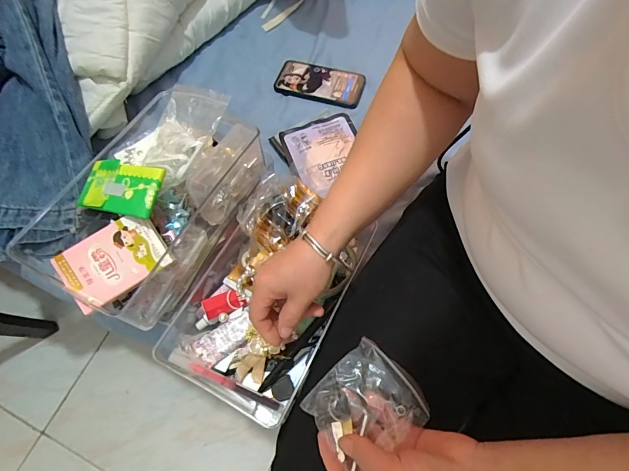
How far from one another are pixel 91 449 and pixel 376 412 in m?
0.815

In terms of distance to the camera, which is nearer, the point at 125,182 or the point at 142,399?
the point at 125,182

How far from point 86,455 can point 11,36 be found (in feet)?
2.747

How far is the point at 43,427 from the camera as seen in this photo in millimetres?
847

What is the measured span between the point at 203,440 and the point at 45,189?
23.95 inches

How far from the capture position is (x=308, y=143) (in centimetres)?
54.0

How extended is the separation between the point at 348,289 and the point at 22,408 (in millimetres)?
940

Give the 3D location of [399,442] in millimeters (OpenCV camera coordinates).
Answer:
(73, 179, 314)

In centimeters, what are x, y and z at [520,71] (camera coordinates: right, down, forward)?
(9.6, -7.7, 16.9)

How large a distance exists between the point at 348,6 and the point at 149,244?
645mm

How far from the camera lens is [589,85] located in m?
0.142

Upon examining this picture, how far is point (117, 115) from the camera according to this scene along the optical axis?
57.9 centimetres

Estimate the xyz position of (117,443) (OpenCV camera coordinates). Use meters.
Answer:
(-0.443, 0.467, 0.818)

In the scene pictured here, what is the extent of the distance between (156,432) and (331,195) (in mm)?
767

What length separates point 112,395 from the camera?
0.865 m

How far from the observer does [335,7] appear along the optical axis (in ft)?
2.421

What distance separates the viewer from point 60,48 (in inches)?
20.67

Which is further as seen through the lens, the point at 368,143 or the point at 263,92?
the point at 263,92

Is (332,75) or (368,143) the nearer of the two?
(368,143)

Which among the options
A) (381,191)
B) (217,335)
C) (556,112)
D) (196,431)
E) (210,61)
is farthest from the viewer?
(196,431)

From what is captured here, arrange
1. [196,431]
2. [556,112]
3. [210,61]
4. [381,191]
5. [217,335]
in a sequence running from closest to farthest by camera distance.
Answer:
[556,112] → [381,191] → [217,335] → [210,61] → [196,431]

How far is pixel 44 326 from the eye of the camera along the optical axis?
35.03 inches

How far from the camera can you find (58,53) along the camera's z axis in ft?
1.711
